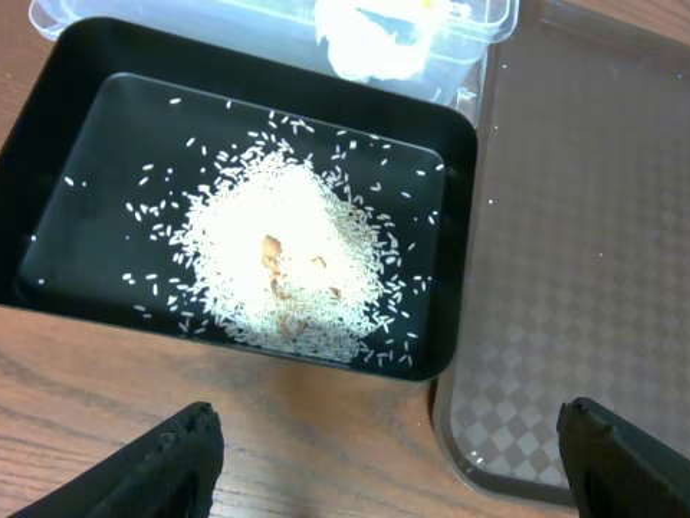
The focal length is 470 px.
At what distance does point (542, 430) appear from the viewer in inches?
11.59

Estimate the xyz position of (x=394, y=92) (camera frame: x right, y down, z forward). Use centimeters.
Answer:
(3.4, -11.2, 31.4)

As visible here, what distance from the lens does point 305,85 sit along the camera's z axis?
32.0cm

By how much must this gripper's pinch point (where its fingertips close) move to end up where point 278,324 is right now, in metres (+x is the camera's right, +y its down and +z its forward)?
(-0.048, 0.007, 0.200)

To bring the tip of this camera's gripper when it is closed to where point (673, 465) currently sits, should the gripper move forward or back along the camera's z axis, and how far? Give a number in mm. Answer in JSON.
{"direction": "back", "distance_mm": 34}

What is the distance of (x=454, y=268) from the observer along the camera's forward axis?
0.967ft

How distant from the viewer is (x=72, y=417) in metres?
0.27

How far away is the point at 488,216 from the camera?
338mm

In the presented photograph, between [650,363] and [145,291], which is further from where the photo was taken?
[650,363]

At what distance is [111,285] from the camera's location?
29.3 centimetres

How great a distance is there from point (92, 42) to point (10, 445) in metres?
0.24

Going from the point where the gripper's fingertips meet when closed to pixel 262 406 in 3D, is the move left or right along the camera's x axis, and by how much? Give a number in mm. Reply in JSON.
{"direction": "left", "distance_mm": 57}

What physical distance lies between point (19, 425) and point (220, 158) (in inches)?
7.57

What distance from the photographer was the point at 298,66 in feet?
1.01

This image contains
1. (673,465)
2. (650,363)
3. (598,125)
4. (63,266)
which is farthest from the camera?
(598,125)

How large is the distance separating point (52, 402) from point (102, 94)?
7.90 inches

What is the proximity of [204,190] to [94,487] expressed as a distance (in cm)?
27.2

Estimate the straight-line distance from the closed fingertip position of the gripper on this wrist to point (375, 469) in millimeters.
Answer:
207

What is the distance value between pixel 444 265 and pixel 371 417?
109 mm

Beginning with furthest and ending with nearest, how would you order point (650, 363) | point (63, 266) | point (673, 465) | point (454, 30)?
point (650, 363) > point (63, 266) > point (454, 30) > point (673, 465)

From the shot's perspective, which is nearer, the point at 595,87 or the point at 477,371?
the point at 477,371

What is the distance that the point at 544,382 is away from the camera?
304 millimetres

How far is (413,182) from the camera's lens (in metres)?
0.34

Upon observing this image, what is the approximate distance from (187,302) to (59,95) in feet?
0.49

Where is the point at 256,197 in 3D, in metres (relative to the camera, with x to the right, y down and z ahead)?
(-0.058, -0.041, 0.319)

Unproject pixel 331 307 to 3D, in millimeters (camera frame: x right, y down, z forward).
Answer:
(-8, 31, 301)
